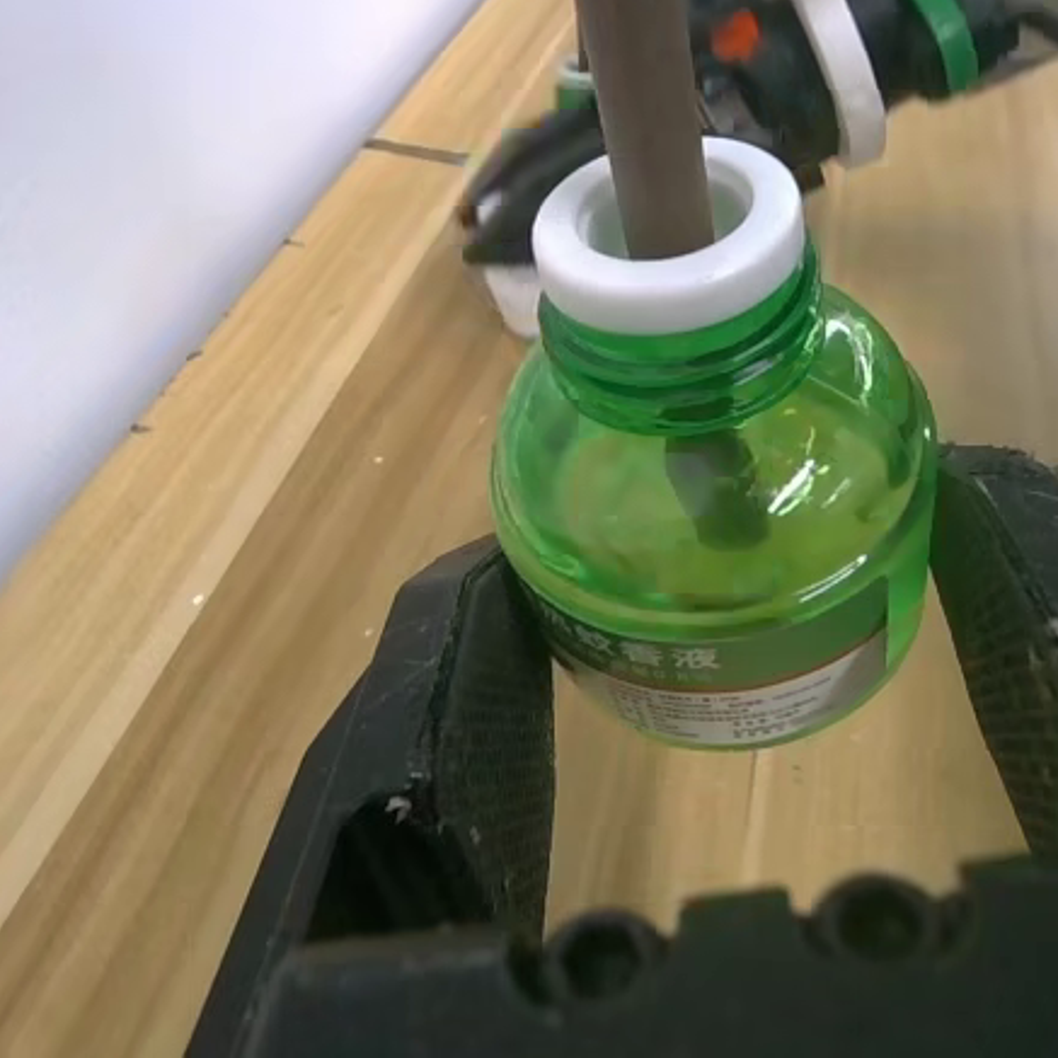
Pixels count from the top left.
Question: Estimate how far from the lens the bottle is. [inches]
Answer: 3 in

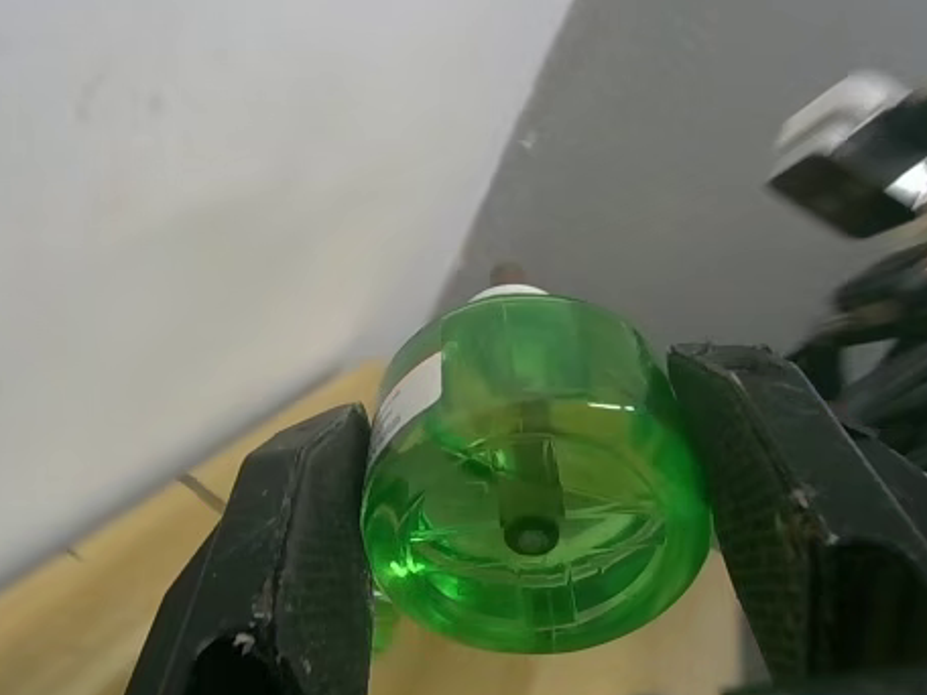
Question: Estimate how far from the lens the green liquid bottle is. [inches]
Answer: 4 in

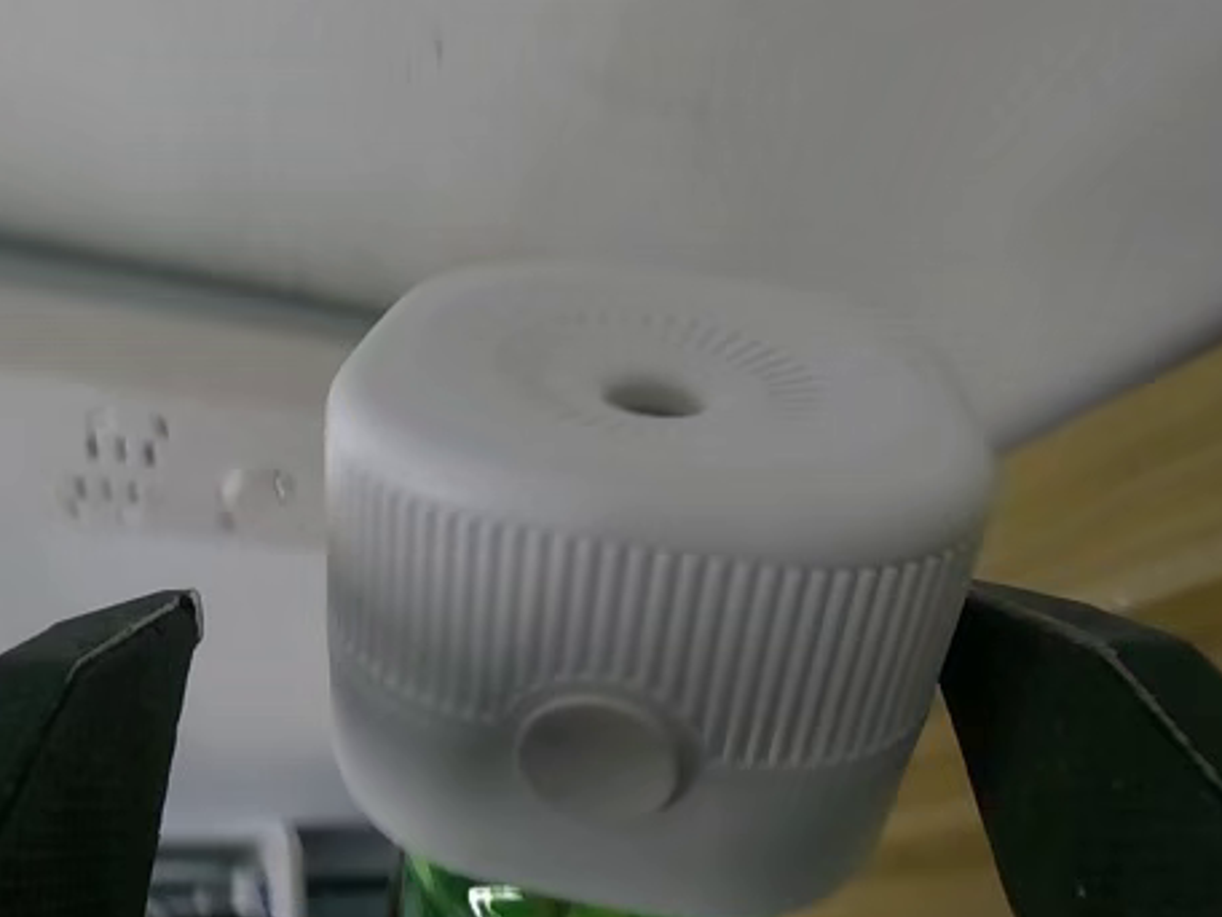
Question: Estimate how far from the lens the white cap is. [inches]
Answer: 3 in

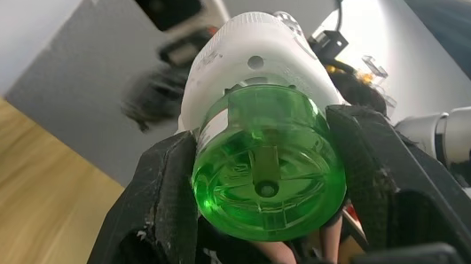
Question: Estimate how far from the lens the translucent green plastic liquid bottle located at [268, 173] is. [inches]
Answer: 4 in

